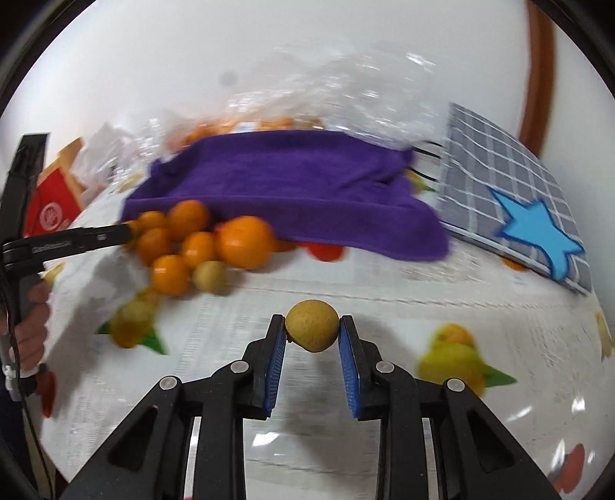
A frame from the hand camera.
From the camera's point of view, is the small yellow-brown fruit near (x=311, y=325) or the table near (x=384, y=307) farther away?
the table
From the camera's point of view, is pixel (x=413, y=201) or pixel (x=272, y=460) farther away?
pixel (x=413, y=201)
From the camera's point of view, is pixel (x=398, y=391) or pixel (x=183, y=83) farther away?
pixel (x=183, y=83)
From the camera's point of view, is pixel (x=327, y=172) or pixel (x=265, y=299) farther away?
pixel (x=327, y=172)
